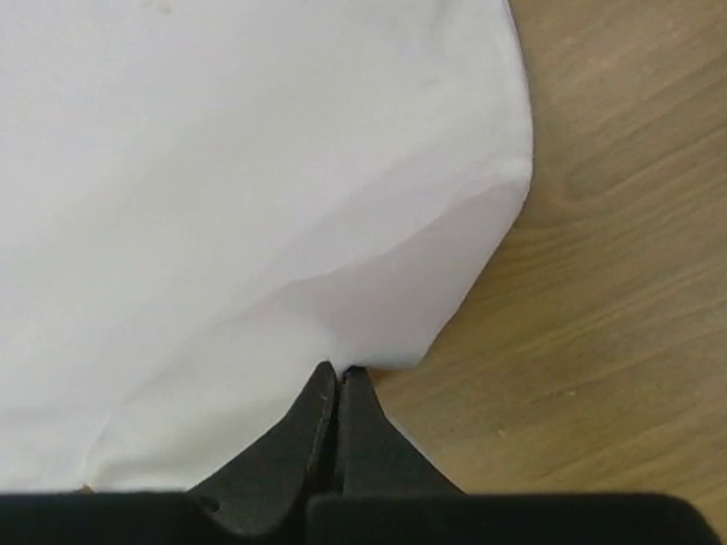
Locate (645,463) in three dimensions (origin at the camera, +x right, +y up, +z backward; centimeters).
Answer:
(10.3, -7.0, -24.1)

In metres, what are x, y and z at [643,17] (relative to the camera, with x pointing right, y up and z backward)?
(0.094, 0.085, -0.225)

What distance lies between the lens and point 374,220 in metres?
0.256

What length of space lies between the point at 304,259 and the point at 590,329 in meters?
0.111

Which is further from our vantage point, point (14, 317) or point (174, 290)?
point (14, 317)

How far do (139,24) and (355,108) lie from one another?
3.82 inches

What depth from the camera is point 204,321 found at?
10.95 inches

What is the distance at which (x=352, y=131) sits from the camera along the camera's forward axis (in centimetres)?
25.4

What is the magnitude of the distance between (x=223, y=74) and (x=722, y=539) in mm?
255

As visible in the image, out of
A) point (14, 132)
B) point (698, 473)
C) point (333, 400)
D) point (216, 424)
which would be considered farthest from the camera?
point (14, 132)

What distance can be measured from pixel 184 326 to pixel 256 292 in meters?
0.037

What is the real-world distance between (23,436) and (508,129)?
256mm

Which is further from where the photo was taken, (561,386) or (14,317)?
(14,317)

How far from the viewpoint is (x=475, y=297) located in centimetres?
25.0

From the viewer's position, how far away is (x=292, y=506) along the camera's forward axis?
0.074m

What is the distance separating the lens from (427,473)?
8.7 cm

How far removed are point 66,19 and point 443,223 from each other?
179 mm

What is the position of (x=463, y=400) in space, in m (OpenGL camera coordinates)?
(0.038, -0.049, -0.256)

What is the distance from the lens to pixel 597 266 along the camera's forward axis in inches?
9.37

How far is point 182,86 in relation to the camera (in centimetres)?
27.1

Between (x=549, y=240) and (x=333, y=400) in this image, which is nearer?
(x=333, y=400)

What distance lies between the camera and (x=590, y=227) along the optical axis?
237 mm

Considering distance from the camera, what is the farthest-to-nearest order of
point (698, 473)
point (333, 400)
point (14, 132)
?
point (14, 132) → point (698, 473) → point (333, 400)
